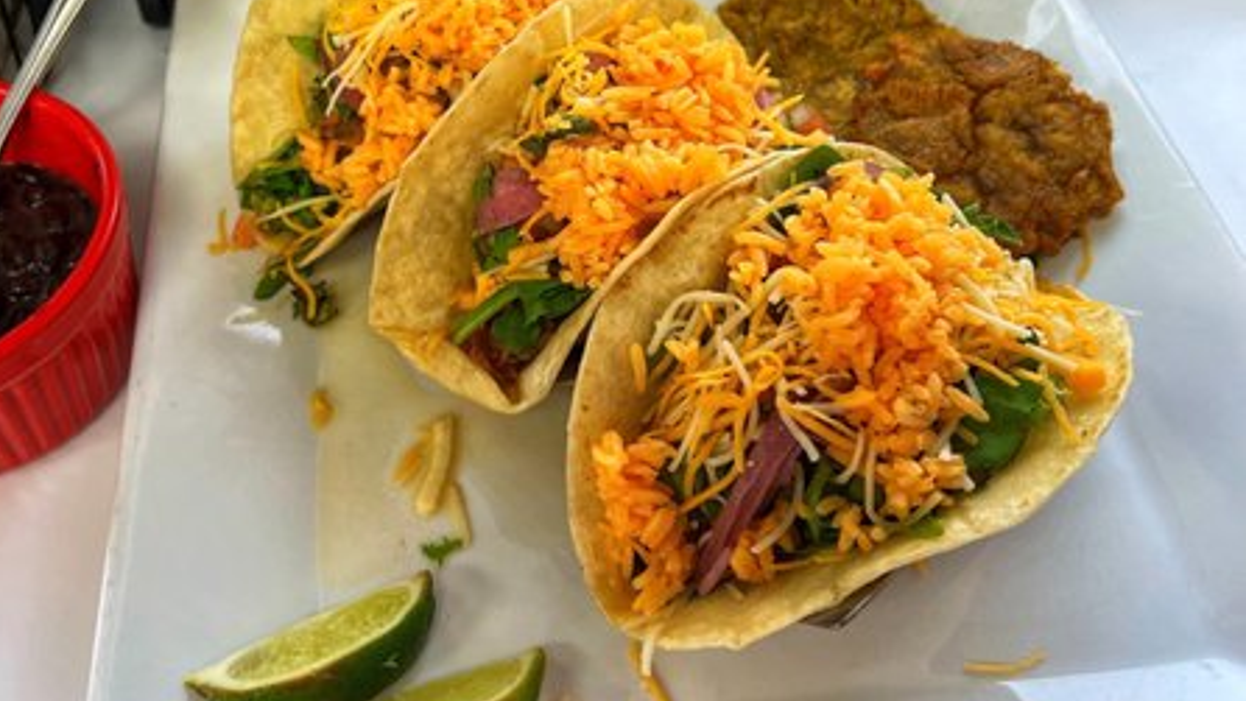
(1) To pick up the sliced red onion located at x=747, y=501, how wide is it across? Use inches. Return JSON.
Solution: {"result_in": 0.3}
(2) What's the range from the camera to the lime wedge located at x=322, y=660? Use inches. Return JSON.
Solution: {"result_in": 14.4}
(3) how far between the lime wedge located at x=322, y=660 and the corn tortilla located at x=825, y=579
Use inches. Return JSON.
Solution: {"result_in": 4.4}
(4) So how far away from us is the corn tortilla located at x=825, y=579 in this picture? Use inches. Return JSON.
Solution: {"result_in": 14.2}
